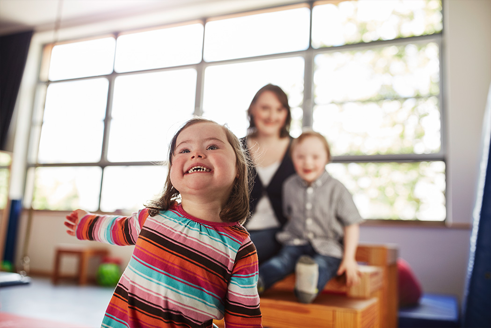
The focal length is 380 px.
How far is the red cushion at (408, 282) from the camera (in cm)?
189.0
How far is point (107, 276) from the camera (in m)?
3.043
